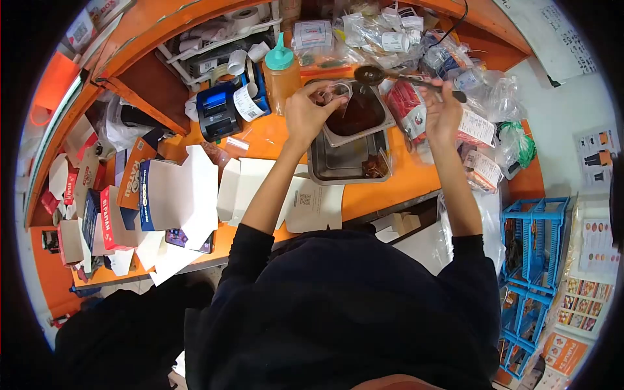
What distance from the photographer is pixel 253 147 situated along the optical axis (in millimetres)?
518

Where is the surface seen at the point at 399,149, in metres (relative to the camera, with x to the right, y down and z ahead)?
(0.225, -0.156, 0.538)

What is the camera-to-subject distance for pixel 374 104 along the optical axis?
1.523 feet

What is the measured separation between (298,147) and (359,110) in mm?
247

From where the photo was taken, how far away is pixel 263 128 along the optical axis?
1.710 ft

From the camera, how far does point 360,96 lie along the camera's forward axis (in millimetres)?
460

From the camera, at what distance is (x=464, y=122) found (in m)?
0.345

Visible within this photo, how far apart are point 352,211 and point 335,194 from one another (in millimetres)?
62

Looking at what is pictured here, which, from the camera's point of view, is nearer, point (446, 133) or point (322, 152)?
point (446, 133)

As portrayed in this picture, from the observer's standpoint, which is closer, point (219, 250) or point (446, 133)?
point (446, 133)

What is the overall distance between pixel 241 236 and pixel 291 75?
0.332 m

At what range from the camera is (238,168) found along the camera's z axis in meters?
0.496

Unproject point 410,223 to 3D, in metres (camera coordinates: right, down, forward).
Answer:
(0.480, 0.110, 1.012)

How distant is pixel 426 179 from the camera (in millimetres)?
550

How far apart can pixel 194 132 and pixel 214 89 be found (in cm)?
15.3

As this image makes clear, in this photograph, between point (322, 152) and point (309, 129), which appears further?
point (322, 152)

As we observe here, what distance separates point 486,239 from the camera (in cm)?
50.5

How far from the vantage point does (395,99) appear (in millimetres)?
477

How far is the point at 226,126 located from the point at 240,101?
0.080 metres

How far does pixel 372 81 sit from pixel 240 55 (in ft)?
1.183

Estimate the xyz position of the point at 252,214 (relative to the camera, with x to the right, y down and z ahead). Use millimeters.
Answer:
(-120, 19, 329)
